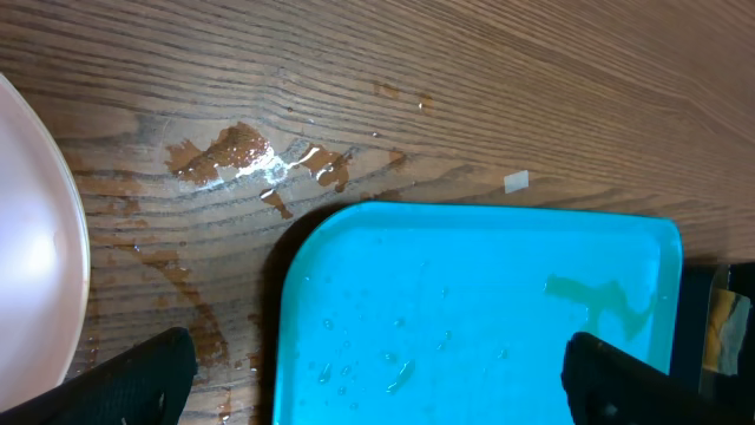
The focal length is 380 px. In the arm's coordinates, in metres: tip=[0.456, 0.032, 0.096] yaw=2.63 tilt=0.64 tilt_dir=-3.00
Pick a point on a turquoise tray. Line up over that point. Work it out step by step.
Turquoise tray: at (472, 307)
Spot straight below the gripper: (265, 266)
Gap right in the image ≈ 0.137 m
Gap up in the image ≈ -0.042 m
Image right, in the arm's axes = (cos(yaw), sin(yaw)) = (cos(2.63), sin(2.63)) = (-0.872, 0.490)
Image up, in the arm's axes = (-sin(yaw), cos(yaw)) = (-0.490, -0.872)
Move = gap right × image right + gap up × image up = 0.137 × (-0.872, 0.490) + (-0.042) × (-0.490, -0.872) = (-0.099, 0.104) m
Target = tip + move = (0.456, 0.032) + (-0.099, 0.104) = (0.357, 0.136) m
Length of the move = √((-0.099)² + 0.104²) = 0.144 m
Lined up before moving (within 0.02 m)? 0.144 ≥ 0.02, so no
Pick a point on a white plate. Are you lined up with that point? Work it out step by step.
White plate: at (35, 254)
Spot straight below the gripper: (265, 266)
Gap right in the image ≈ -0.083 m
Gap up in the image ≈ 0.014 m
Image right, in the arm's axes = (cos(yaw), sin(yaw)) = (cos(2.63), sin(2.63)) = (-0.872, 0.490)
Image up, in the arm's axes = (-sin(yaw), cos(yaw)) = (-0.490, -0.872)
Move = gap right × image right + gap up × image up = -0.083 × (-0.872, 0.490) + 0.014 × (-0.490, -0.872) = (0.066, -0.053) m
Target = tip + move = (0.456, 0.032) + (0.066, -0.053) = (0.522, -0.021) m
Length of the move = √(0.066² + (-0.053)²) = 0.085 m
Lined up (within 0.02 m)? 0.085 ≥ 0.02, so no
